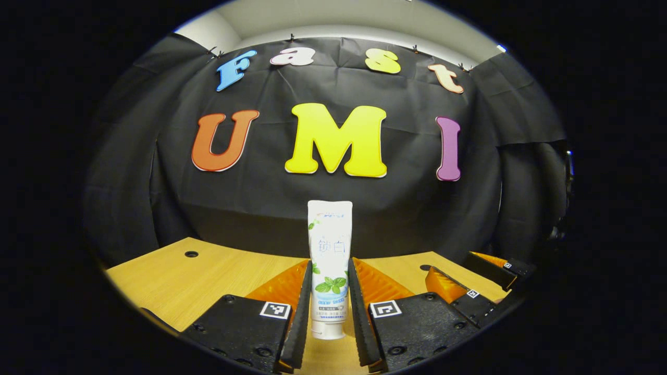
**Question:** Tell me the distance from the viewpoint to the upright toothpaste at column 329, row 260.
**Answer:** 120 millimetres

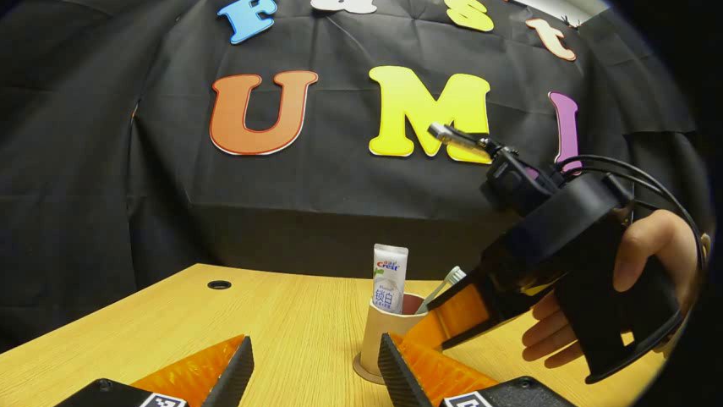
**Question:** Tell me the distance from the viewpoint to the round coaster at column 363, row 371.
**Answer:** 260 millimetres

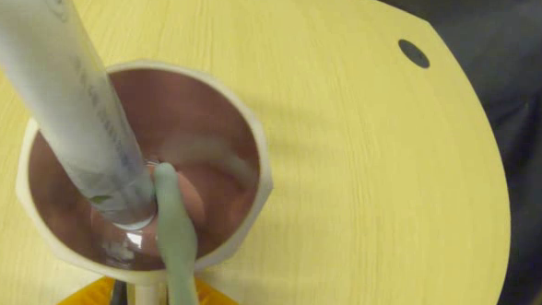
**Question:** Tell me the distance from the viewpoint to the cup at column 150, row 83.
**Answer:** 94 millimetres

